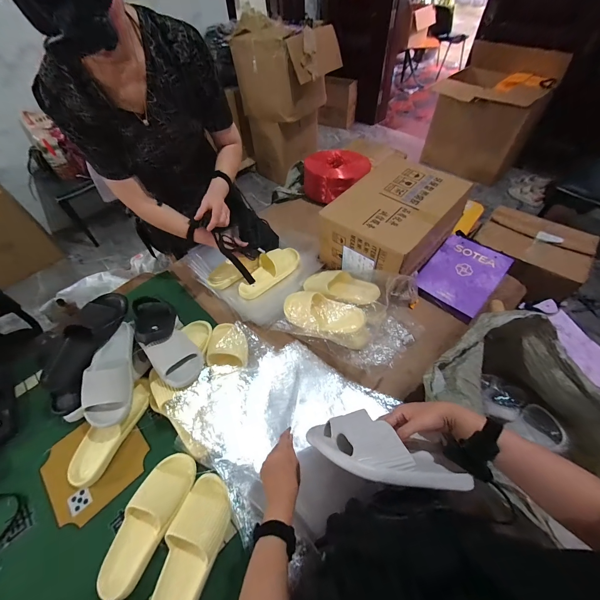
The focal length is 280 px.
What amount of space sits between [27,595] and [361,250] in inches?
39.62

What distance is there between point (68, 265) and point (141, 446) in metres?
1.69

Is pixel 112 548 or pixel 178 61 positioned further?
pixel 178 61

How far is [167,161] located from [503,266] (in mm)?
1028

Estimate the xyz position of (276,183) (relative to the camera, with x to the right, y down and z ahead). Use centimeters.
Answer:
(-18.4, -91.8, 219.2)

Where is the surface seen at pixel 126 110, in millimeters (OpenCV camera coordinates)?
(-401, -440, 645)

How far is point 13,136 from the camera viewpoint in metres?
1.59

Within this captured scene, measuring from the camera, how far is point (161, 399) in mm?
645

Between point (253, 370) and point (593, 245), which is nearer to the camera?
point (253, 370)

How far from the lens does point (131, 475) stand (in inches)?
25.11

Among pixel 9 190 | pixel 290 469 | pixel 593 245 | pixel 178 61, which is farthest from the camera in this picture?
pixel 9 190

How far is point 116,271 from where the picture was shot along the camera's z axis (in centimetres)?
103.5

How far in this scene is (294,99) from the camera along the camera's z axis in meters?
1.71

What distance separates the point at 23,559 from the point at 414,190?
4.063 feet

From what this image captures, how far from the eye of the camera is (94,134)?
0.65m

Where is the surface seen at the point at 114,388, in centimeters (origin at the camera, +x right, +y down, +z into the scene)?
(-43.9, 21.0, 65.8)

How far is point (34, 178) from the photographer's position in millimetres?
1721

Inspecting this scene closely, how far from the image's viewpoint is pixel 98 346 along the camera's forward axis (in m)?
0.71

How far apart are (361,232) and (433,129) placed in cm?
184.7

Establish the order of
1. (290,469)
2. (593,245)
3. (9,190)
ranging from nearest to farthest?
(290,469) → (593,245) → (9,190)

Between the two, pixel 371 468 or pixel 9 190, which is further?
pixel 9 190

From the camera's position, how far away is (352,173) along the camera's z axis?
112.0cm

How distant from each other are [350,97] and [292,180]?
140.3 cm
